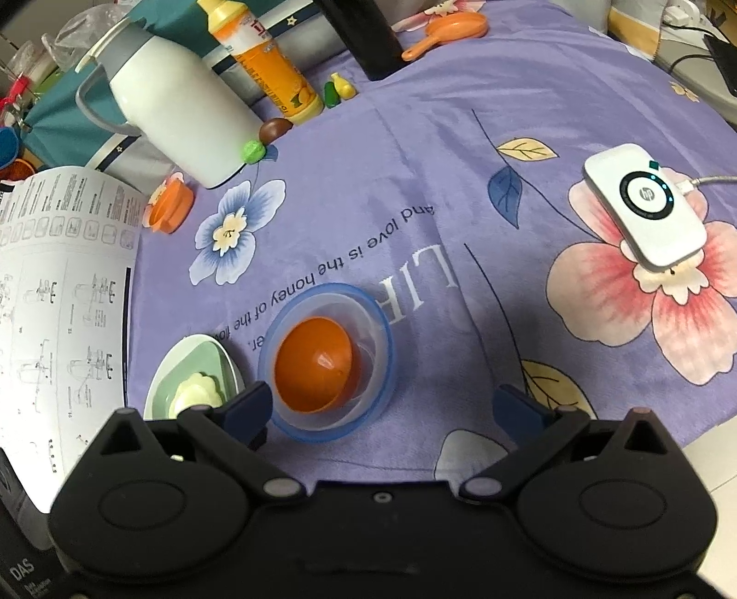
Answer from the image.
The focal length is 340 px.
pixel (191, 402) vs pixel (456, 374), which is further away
Pixel (191, 402) is further.

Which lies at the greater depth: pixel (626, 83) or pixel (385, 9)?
It's pixel (385, 9).

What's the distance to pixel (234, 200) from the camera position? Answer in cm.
Estimated at 42.1 centimetres.

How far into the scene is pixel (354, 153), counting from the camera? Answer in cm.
Around 34.1 centimetres.

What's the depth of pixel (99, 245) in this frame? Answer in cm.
I'd say 46.6 centimetres.

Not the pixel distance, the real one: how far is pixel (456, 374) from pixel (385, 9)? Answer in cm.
Estimated: 51.5 centimetres.

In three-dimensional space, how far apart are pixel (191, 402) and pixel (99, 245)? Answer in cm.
Best guess: 42.5 centimetres.

